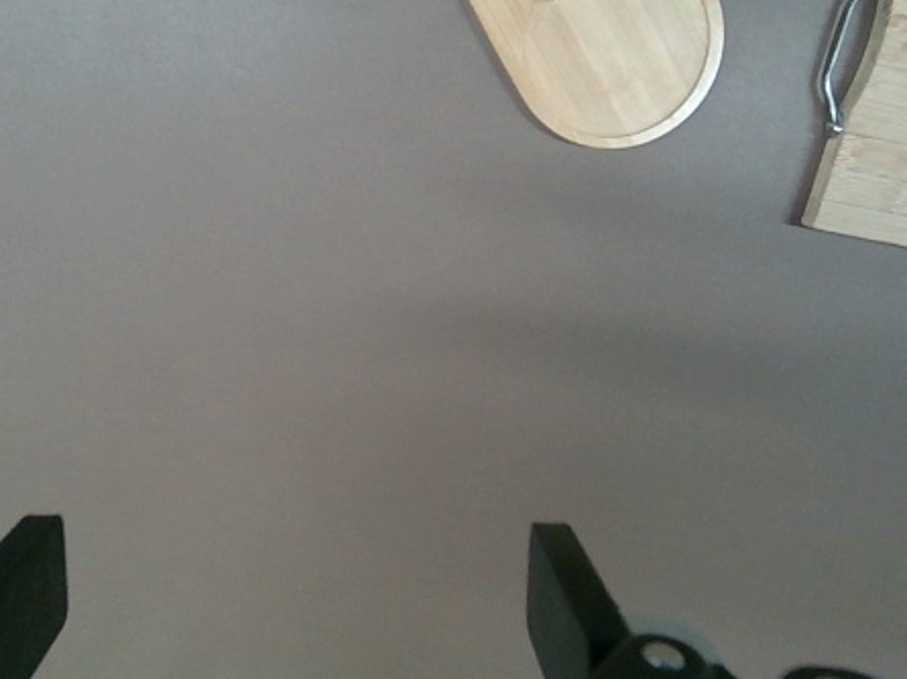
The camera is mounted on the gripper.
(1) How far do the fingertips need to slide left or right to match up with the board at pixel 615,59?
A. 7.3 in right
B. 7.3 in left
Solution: A
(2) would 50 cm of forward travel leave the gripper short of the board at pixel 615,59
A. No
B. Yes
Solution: A
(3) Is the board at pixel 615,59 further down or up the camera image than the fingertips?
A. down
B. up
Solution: B
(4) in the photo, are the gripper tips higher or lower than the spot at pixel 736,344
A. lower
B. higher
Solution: A
